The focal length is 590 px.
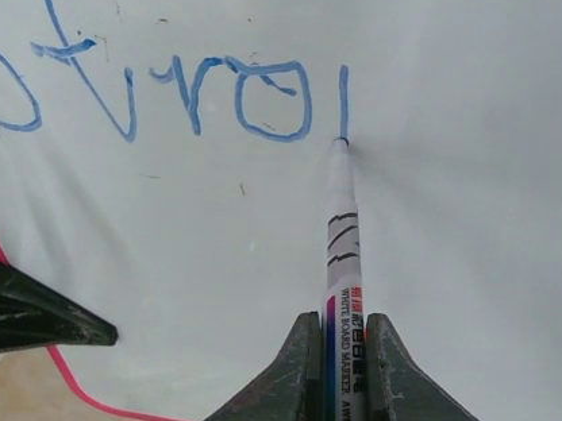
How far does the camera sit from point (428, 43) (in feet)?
0.51

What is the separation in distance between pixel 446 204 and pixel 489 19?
0.06 m

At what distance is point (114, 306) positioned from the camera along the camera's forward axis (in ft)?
0.95

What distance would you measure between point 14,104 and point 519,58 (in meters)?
0.17

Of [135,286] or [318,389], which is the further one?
[135,286]

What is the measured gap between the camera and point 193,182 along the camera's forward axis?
218mm

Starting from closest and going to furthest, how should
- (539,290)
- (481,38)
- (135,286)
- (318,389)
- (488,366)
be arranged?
(318,389)
(481,38)
(539,290)
(488,366)
(135,286)

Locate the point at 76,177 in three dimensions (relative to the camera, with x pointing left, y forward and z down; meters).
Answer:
(0.076, 0.234, -0.012)

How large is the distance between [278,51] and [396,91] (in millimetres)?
36

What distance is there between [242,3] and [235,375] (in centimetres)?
19.9

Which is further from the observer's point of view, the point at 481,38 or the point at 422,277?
the point at 422,277

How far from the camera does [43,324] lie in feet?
0.98

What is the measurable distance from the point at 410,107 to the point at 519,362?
12.9 centimetres

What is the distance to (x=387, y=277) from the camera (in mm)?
221

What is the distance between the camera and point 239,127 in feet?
0.64

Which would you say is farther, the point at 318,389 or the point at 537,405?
the point at 537,405

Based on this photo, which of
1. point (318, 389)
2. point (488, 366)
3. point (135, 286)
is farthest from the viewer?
point (135, 286)

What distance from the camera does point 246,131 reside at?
195mm

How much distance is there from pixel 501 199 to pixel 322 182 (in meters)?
0.06

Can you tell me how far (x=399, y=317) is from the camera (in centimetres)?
23.5

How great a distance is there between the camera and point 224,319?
27.2cm

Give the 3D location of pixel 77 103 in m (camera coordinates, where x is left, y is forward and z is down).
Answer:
(0.067, 0.209, -0.035)

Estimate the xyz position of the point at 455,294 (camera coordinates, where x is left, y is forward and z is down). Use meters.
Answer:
(-0.067, 0.217, 0.032)
